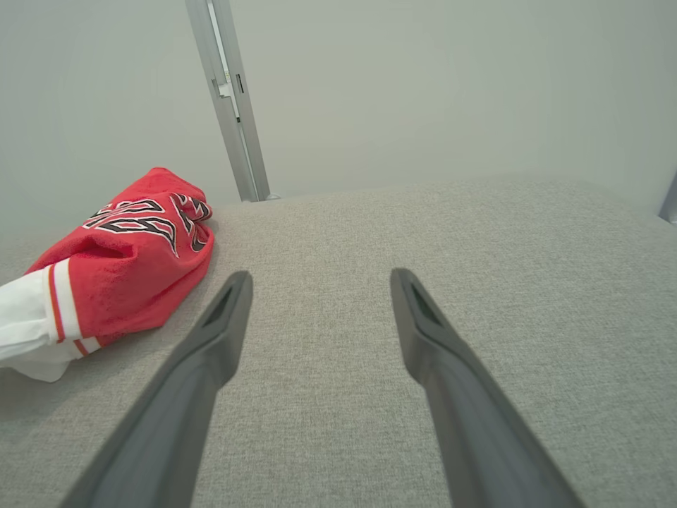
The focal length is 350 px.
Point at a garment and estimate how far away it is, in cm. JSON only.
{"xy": [104, 275], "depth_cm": 23.0}
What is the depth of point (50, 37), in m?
0.65
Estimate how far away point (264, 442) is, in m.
0.20
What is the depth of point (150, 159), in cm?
77.8
